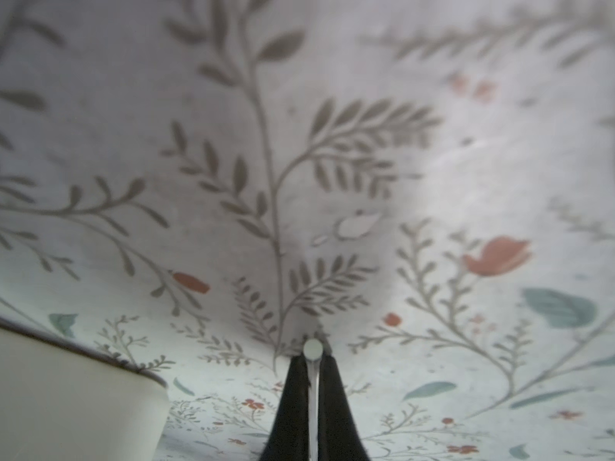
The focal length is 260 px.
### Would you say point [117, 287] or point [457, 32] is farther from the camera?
Point [117, 287].

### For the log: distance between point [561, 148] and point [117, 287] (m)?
Approx. 0.116 m.

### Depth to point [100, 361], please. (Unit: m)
Approx. 0.133 m.

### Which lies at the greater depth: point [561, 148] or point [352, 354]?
Point [352, 354].

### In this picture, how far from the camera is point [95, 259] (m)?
Approx. 0.077 m.

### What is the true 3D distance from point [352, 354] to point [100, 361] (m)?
Approx. 0.128 m.

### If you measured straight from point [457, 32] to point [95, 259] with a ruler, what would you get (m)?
Approx. 0.098 m.

